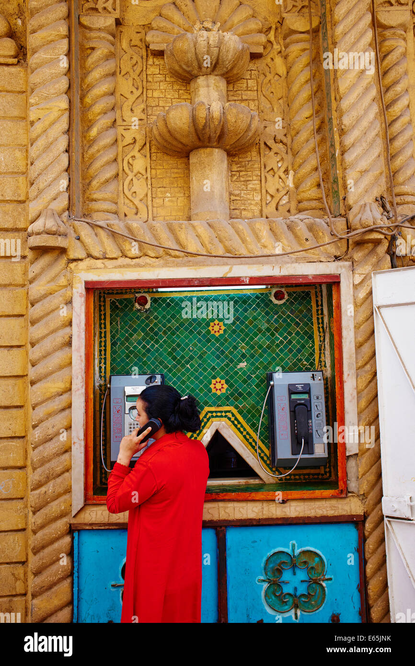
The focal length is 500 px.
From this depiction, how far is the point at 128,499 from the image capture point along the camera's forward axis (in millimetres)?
2551

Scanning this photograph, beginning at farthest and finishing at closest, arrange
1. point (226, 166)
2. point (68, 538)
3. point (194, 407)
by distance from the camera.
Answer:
point (226, 166) > point (68, 538) > point (194, 407)

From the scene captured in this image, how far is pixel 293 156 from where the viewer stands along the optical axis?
436 centimetres

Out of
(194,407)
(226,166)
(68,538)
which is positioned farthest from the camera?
(226,166)

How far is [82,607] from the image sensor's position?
360 cm

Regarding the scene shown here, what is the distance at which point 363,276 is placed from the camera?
3865 mm

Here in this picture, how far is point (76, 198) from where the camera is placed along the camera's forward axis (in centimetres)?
404

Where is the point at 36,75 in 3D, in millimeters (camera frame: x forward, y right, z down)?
(3908, -1325, -1993)

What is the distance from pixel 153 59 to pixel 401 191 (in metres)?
2.41

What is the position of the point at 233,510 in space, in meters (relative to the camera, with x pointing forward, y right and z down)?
(3.72, 0.19, 1.31)

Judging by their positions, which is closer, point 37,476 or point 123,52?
point 37,476

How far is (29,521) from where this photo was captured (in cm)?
365

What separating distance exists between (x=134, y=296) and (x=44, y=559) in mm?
2088

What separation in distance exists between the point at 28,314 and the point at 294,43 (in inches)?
127

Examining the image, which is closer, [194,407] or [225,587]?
[194,407]

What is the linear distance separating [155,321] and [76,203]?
1134 millimetres

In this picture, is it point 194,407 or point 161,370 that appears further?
point 161,370

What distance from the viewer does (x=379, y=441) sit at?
3.76 meters

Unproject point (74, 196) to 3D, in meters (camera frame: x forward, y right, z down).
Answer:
(3.98, -1.05, -1.08)

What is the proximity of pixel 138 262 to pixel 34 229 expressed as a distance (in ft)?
2.58

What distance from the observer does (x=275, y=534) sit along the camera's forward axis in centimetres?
371

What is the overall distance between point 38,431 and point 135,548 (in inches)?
53.8

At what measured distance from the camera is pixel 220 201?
165 inches
